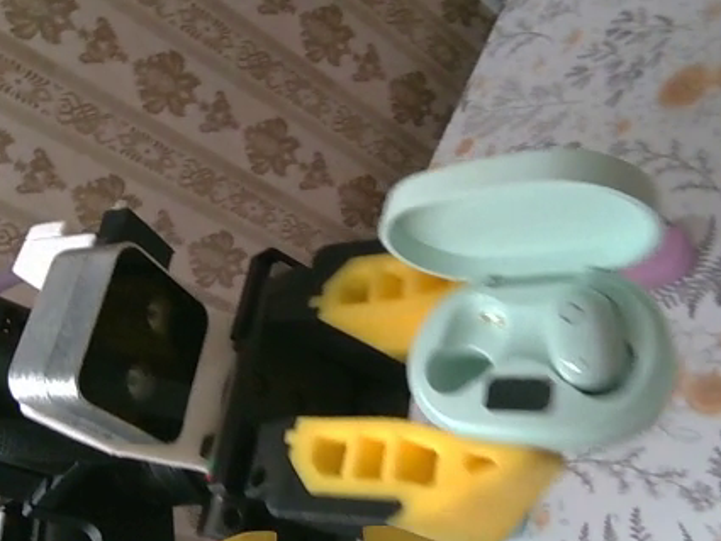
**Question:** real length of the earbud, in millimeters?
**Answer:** about 22 mm

